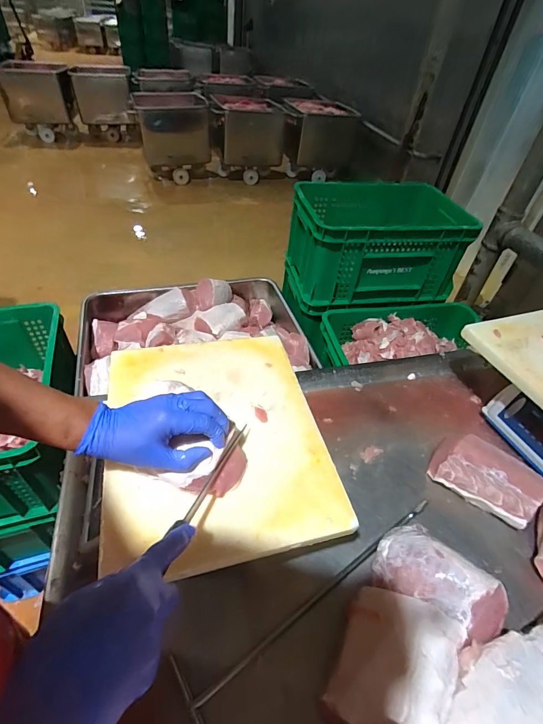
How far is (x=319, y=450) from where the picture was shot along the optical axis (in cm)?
52.0

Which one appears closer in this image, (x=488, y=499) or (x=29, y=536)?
(x=488, y=499)

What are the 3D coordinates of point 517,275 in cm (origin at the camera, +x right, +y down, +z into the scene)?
(137.0, -48.0, 203.5)

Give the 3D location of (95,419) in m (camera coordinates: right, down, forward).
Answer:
(-0.199, 0.065, 0.412)

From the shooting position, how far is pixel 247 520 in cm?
44.7

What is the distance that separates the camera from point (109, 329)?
3.629 ft

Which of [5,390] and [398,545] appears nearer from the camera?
[5,390]

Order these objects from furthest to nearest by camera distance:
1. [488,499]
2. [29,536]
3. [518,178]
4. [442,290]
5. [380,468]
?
1. [518,178]
2. [442,290]
3. [29,536]
4. [380,468]
5. [488,499]

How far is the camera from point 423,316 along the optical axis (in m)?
1.175

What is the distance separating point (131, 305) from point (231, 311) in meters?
0.376

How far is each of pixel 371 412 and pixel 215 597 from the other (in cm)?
44.1

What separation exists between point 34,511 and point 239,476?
2.187 feet

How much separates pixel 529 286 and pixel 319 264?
162.4cm

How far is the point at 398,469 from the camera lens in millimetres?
657

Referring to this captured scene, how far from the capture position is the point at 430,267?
1100 mm

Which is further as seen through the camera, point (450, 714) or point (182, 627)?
point (182, 627)

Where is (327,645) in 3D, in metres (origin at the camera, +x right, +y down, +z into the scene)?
(0.074, 0.374, 0.483)

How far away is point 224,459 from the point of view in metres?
0.460

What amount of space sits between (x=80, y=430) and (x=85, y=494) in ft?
0.735

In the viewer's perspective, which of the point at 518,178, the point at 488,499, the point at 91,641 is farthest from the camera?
the point at 518,178

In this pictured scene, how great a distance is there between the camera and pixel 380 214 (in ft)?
4.010

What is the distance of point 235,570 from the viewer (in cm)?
52.4

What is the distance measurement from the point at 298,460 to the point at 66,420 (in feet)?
0.970
